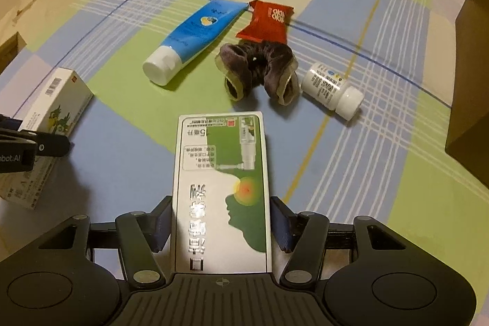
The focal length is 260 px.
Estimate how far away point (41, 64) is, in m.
0.266
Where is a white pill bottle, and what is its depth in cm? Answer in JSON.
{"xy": [325, 85], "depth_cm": 17.6}
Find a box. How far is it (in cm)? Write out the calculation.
Position in the image: (221, 226)
Edge pixels: (172, 194), (268, 191)
Size in pixels = √((268 - 172)² + (194 - 191)²) = 96 px
Real size ≈ 4.9 cm
Distance = focal length · real size / size in pixels = 260 · 4.9 / 96 = 13.3 cm
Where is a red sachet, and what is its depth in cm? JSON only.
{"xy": [267, 26], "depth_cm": 22.2}
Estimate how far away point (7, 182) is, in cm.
14.3
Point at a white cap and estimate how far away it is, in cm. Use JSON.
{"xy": [350, 101], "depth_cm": 16.9}
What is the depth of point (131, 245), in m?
0.072
